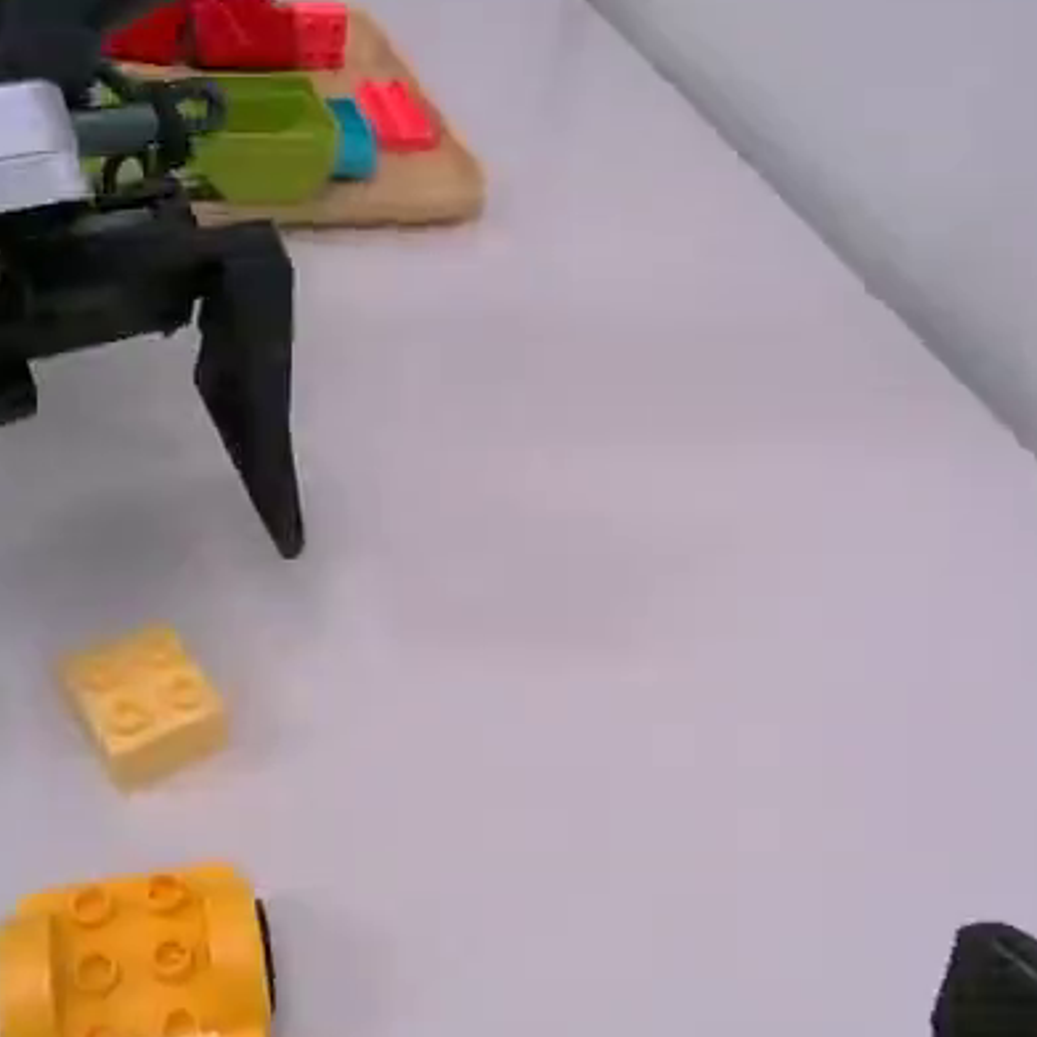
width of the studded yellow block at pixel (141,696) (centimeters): 3.3
